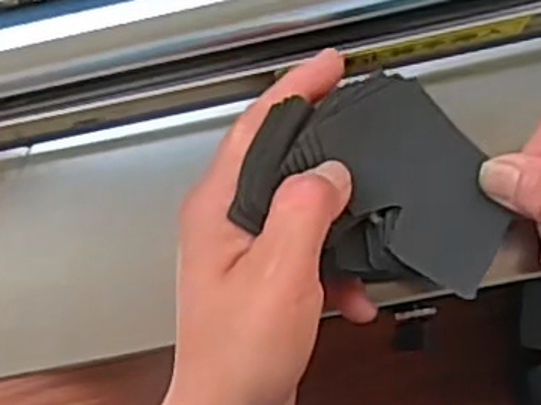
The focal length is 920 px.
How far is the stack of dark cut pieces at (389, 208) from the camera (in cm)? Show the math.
Edge pixels: (263, 121), (501, 245)
Physical size ≈ 9.9 cm
Apparent size = sqrt((501 - 263)^2 + (245 - 121)^2) = 268 px
Depth = focal length * physical size / apparent size = 920 * 9.9 / 268 = 34.0 cm
